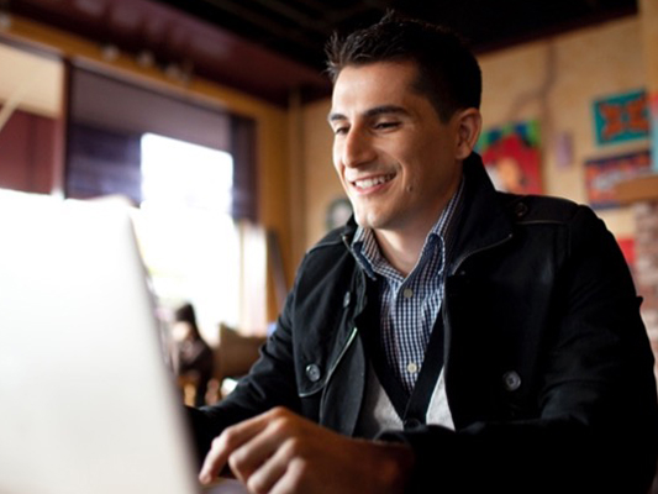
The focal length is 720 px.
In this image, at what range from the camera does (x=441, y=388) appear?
113 cm

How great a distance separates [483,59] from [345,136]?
5317 millimetres

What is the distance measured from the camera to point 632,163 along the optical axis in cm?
540

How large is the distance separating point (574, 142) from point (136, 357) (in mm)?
5772

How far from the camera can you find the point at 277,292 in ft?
23.8

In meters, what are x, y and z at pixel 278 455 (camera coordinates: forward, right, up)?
(0.56, -0.04, -0.16)

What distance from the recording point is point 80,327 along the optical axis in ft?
1.45

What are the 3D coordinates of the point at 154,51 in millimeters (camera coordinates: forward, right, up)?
(6214, -1491, 1677)

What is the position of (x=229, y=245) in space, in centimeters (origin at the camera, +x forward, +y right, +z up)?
(693, -96, 2)

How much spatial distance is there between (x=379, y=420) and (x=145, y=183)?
17.8ft

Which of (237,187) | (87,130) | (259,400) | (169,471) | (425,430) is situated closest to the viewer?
(169,471)

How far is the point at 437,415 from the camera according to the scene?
3.70ft

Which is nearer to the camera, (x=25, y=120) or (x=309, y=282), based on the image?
(x=309, y=282)

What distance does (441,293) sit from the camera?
1.25 metres

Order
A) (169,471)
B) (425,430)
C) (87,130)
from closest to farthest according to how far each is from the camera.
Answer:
(169,471) → (425,430) → (87,130)

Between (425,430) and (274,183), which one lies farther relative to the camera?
(274,183)

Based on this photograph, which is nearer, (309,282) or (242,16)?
(309,282)

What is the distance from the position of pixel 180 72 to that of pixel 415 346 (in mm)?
5708

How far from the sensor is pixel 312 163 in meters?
7.42

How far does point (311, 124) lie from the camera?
24.4 ft

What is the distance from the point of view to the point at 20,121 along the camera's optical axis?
19.7ft

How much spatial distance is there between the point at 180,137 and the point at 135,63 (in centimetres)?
76

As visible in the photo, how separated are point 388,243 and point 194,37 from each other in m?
5.09
